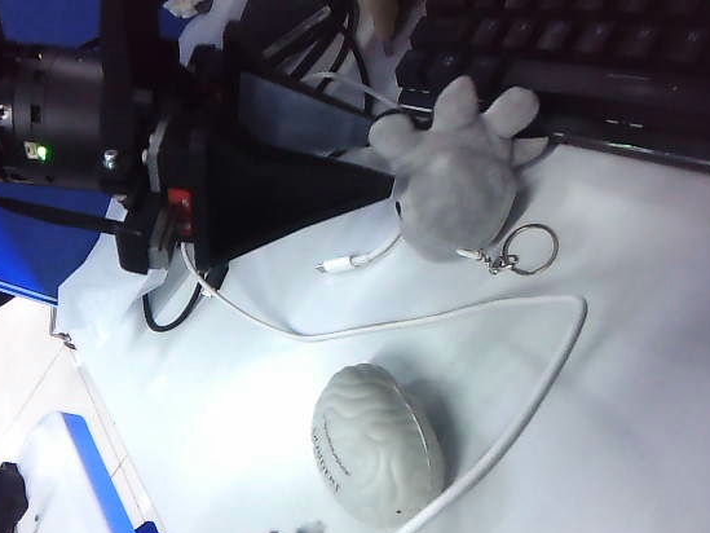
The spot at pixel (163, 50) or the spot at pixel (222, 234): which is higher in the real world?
the spot at pixel (163, 50)
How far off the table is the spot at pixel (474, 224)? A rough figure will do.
roughly 4 cm
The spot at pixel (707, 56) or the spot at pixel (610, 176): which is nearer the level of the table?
the spot at pixel (610, 176)
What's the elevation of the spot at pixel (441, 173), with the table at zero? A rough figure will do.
roughly 6 cm
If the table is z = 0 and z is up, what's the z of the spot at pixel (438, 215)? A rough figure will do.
roughly 5 cm
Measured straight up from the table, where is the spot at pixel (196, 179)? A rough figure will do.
roughly 15 cm
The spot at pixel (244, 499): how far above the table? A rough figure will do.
roughly 0 cm
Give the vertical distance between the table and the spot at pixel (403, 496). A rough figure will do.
roughly 4 cm
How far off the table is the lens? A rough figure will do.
roughly 25 cm
